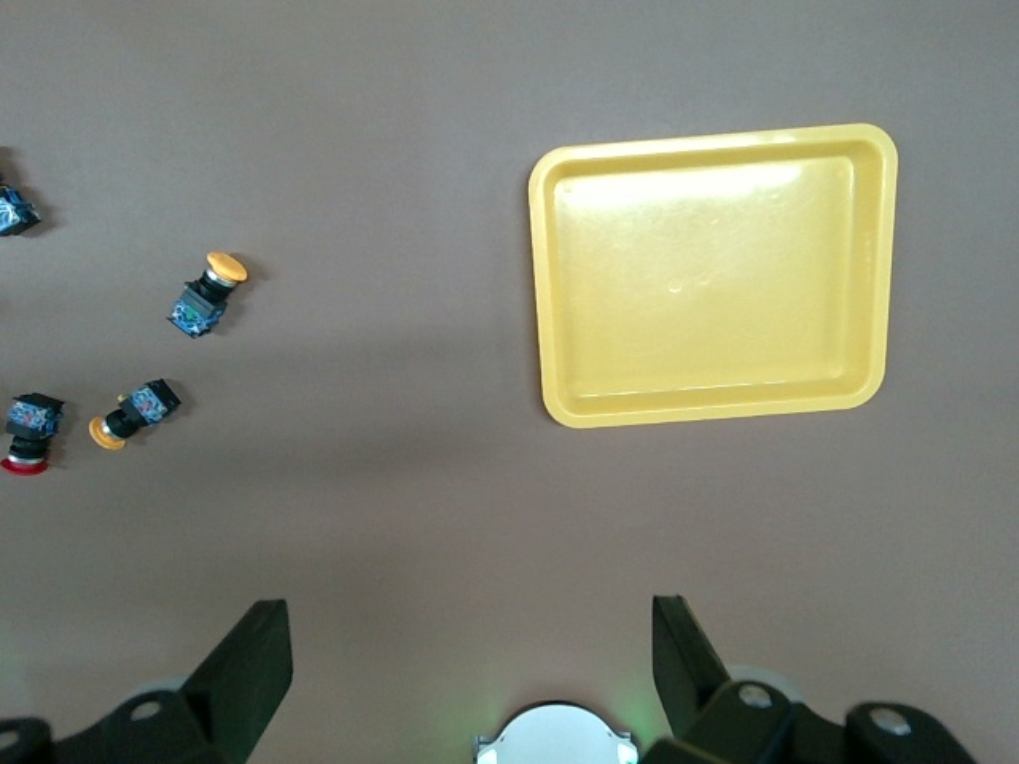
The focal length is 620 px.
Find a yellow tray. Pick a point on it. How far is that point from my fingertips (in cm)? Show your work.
Where the fingertips would meet: pixel (472, 608), depth ≈ 16.4 cm
Yellow tray: pixel (712, 271), depth ≈ 60.1 cm
Ahead = object depth - fingertip depth = 60.1 - 16.4 = 43.7 cm
Right of the fingertips ≈ 20.6 cm
Down from the fingertips ≈ -17.0 cm
Straight-line distance = √(ahead² + right² + down²) = √(43.7² + 20.6² + (-17.0)²) = 51.2 cm
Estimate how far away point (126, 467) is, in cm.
65.1
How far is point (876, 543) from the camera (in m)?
0.665
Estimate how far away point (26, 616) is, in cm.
69.2
